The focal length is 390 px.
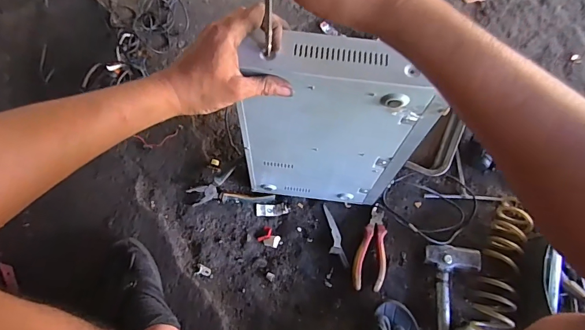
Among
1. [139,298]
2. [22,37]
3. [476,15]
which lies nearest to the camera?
[139,298]

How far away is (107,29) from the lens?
88.9cm

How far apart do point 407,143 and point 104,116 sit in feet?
1.281

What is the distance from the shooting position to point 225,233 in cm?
79.3

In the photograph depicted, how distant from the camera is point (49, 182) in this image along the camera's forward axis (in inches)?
12.68

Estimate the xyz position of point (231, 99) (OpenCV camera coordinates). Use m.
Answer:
(-0.065, -0.070, 0.420)

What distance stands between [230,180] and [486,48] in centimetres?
63.4

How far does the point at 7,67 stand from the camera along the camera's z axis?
88.5 cm

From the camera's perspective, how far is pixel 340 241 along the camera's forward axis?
78.7 cm

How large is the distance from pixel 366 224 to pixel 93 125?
582mm

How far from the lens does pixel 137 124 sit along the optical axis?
14.81 inches

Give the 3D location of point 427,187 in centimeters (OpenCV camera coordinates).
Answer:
(28.8, 4.7, 84.0)

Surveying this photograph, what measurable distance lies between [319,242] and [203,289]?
0.796 feet

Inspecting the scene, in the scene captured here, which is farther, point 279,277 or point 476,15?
point 476,15

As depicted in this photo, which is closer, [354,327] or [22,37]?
[354,327]

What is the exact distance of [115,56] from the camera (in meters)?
0.873

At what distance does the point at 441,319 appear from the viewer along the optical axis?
0.727 metres

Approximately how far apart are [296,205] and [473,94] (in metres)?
0.589

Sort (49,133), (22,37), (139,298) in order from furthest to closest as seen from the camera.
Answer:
(22,37) > (139,298) > (49,133)

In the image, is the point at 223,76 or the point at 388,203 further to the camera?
the point at 388,203

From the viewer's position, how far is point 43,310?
328 millimetres

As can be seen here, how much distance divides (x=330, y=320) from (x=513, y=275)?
350 millimetres

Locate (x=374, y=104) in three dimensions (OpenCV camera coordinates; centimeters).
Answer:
(9.8, -7.2, 46.7)
